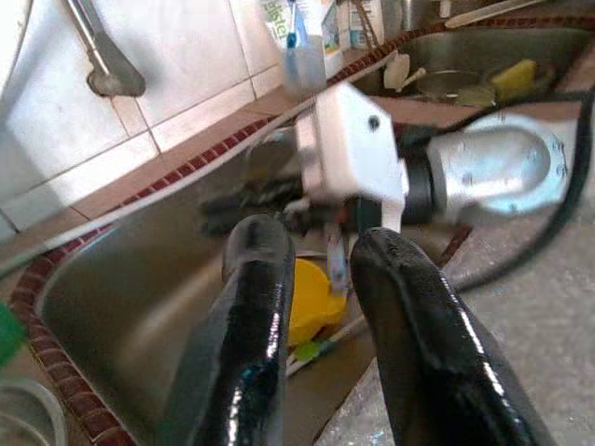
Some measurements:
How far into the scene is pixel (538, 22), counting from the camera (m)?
About 0.691m from the camera.
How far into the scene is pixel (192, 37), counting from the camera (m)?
About 0.519m from the camera.
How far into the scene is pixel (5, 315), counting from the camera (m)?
About 0.284m from the camera.
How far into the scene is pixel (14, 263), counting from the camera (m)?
About 0.362m from the camera.
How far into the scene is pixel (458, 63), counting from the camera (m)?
About 0.765m from the camera.
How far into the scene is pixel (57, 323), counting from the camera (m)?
About 0.348m from the camera.
